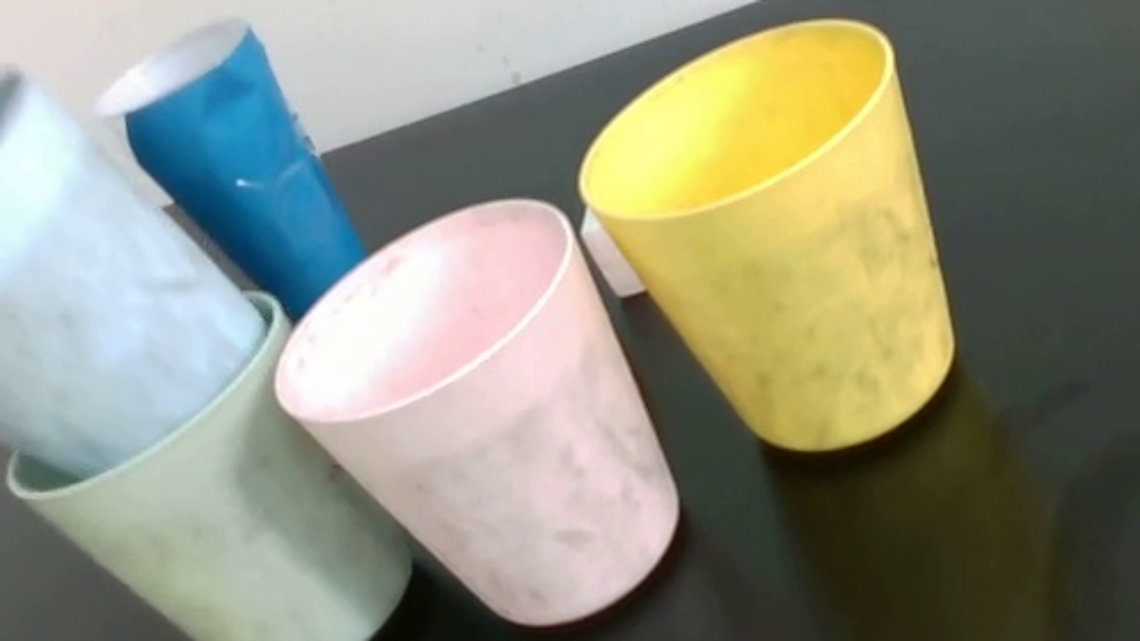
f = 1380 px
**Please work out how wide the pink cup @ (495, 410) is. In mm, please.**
65 mm

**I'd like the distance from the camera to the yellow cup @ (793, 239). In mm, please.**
285 mm

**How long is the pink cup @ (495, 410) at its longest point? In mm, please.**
102 mm

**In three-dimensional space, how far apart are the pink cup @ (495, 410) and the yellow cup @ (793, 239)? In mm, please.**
71 mm

